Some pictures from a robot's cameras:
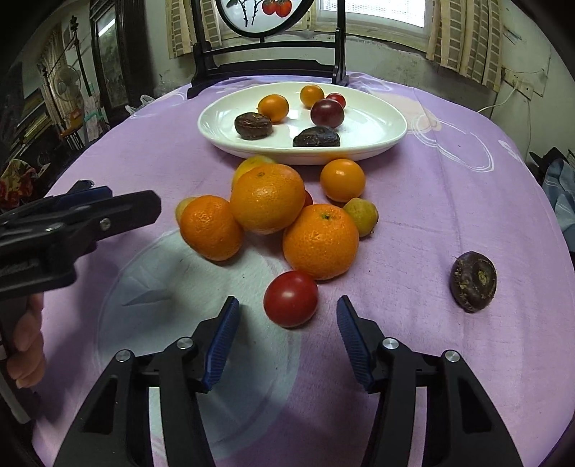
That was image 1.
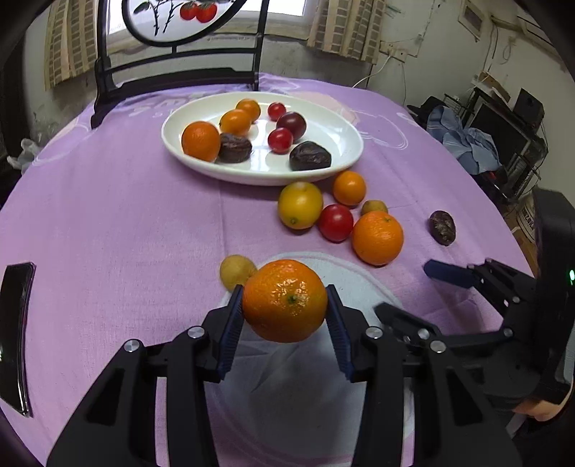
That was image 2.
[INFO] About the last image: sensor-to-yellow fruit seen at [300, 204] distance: 17 cm
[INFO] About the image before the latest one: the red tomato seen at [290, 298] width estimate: 3 cm
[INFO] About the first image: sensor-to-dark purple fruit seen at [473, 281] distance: 11 cm
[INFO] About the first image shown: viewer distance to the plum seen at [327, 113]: 21 cm
